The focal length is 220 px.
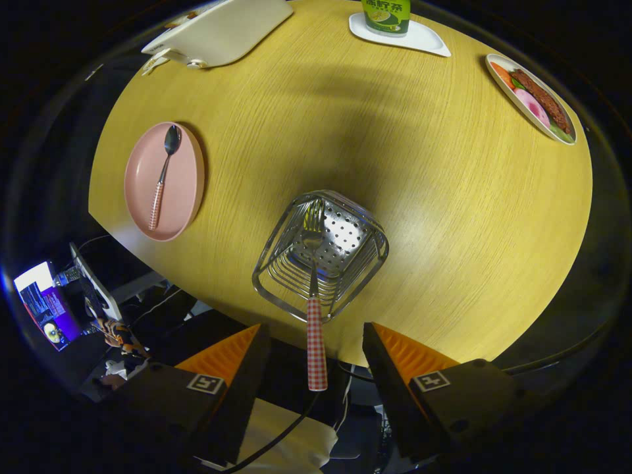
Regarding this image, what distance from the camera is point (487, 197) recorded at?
0.193 meters

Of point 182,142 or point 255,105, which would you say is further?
point 182,142

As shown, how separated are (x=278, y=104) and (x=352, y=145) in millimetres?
113

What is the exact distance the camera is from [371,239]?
0.228 m

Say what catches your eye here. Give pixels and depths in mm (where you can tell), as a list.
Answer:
- pink plate (138, 197): 294 mm
- fork (313, 289)
- spoon (163, 176): 272 mm
- wire cutlery holder (320, 254)

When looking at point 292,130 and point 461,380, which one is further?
point 292,130

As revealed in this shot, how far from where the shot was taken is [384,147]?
20.8 centimetres

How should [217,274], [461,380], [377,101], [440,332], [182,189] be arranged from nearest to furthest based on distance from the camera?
[461,380] < [377,101] < [440,332] < [182,189] < [217,274]

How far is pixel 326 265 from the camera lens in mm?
250

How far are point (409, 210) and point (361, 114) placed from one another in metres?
0.135

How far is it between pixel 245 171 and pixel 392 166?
0.176 meters

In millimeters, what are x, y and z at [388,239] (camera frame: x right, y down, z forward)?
(81, 2, 232)

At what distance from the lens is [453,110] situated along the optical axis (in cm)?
17.4

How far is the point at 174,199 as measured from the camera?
0.933 ft

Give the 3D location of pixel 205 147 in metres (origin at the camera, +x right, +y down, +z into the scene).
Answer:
(-0.158, -0.149, 0.254)

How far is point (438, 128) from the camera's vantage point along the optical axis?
7.33 inches

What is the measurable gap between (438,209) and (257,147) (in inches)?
9.05

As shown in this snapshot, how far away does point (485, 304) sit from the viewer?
22.3 cm
